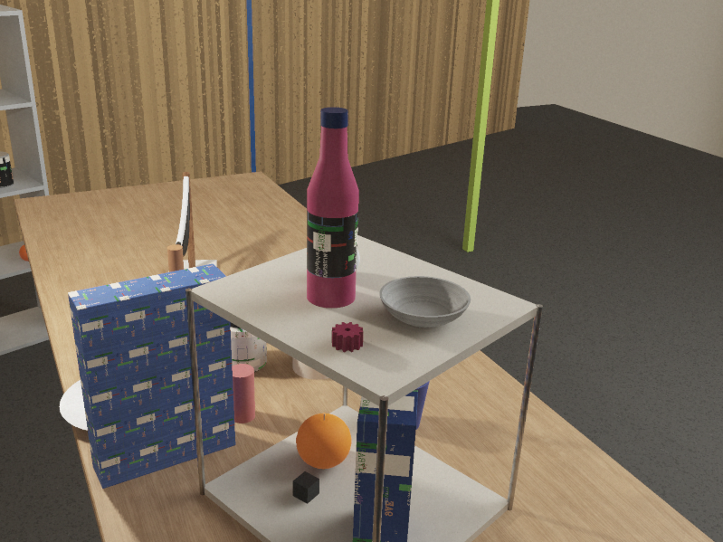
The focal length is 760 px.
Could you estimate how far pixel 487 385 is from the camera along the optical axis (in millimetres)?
1349

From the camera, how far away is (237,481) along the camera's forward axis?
1.077 meters

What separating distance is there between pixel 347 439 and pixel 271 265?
279 mm

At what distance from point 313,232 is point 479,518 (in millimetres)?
462

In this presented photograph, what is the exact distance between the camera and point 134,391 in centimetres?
103.8

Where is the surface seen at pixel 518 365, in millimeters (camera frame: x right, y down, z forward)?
(578, 348, 2794)

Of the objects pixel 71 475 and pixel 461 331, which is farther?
pixel 71 475

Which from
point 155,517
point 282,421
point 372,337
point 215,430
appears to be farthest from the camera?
point 282,421

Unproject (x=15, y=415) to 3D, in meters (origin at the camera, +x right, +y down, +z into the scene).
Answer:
(-1.103, 0.462, 2.411)

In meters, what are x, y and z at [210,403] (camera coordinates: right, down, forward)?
(-0.223, 0.195, 1.114)

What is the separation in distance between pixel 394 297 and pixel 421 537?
33.0cm

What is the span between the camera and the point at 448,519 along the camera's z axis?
1.022 meters

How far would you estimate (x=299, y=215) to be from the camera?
2.087m

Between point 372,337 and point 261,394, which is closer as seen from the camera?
point 372,337

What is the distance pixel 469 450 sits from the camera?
1179 mm

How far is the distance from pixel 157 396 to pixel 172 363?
5.4cm

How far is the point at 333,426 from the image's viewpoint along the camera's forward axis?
108.3 centimetres

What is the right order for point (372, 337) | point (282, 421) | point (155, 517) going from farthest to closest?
1. point (282, 421)
2. point (155, 517)
3. point (372, 337)

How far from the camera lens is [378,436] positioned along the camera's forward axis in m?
0.754

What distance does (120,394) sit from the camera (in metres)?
1.029

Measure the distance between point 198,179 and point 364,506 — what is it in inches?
63.21

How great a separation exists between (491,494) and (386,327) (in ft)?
1.178
